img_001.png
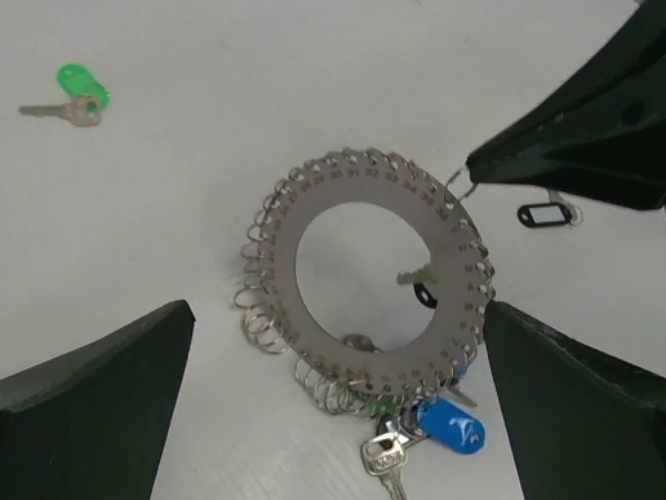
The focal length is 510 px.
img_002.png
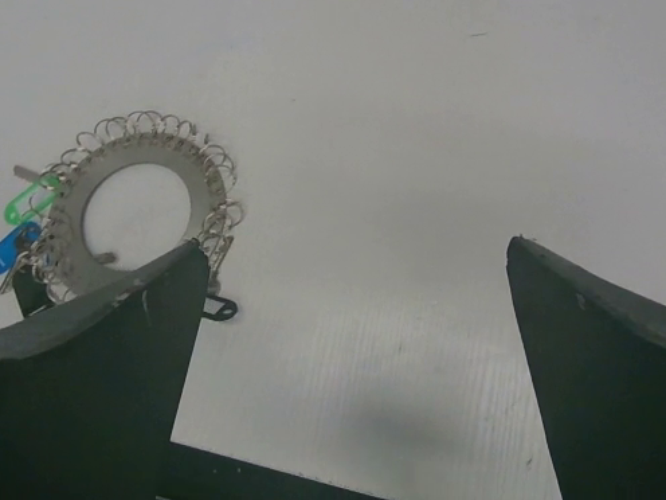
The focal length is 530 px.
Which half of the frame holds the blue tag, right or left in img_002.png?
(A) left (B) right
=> (A) left
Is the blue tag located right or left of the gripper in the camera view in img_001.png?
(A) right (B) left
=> (A) right
